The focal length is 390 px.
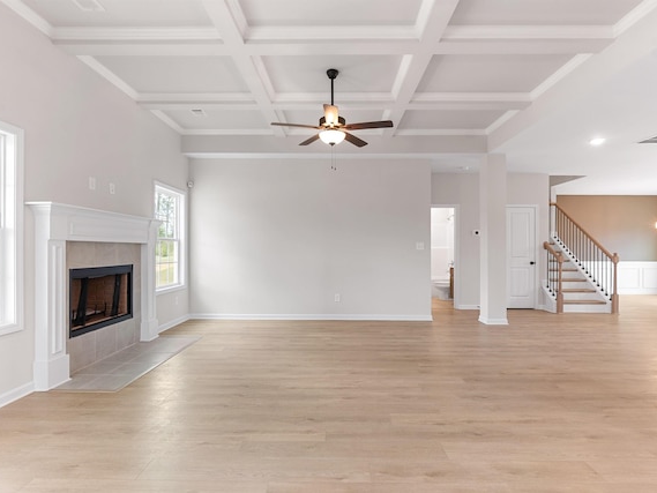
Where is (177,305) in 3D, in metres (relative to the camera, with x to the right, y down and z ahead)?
(-2.40, 0.94, 6.28)

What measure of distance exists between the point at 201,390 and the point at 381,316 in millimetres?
3859

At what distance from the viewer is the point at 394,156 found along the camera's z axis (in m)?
6.42

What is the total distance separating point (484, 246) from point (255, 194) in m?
3.88

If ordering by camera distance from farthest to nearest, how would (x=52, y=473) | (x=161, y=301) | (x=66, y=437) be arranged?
(x=161, y=301) → (x=66, y=437) → (x=52, y=473)

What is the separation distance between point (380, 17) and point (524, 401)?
129 inches

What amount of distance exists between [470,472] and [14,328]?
3.40 m

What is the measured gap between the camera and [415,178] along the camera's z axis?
6613 millimetres

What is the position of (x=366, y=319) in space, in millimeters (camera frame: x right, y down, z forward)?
(649, 1235, 6654)

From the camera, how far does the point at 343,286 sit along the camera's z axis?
6696mm

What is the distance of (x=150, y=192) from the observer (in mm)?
5314

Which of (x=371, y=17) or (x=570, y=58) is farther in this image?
(x=570, y=58)

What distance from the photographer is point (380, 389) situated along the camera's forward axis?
3.34 metres

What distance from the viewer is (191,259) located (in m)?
6.74

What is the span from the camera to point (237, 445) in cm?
241

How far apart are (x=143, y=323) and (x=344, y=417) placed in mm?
3428

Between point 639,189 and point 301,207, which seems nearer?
point 301,207

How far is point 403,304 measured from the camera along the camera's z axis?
21.8 ft

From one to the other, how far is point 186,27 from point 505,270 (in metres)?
5.40

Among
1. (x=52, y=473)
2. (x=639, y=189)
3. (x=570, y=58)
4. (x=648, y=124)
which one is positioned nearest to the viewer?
(x=52, y=473)

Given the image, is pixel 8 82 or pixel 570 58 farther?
pixel 570 58

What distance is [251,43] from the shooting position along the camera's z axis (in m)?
3.38

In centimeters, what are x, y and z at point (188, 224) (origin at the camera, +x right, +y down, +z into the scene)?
(-236, -37, 668)
